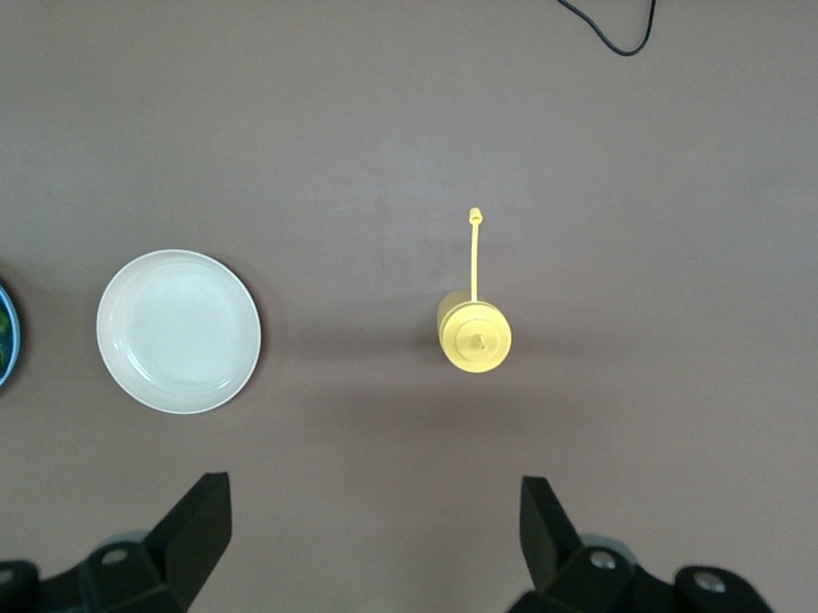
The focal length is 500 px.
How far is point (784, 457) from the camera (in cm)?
60.9
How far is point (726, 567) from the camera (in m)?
0.628
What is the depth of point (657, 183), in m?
0.574
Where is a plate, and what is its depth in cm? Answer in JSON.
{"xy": [177, 318], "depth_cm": 60.0}
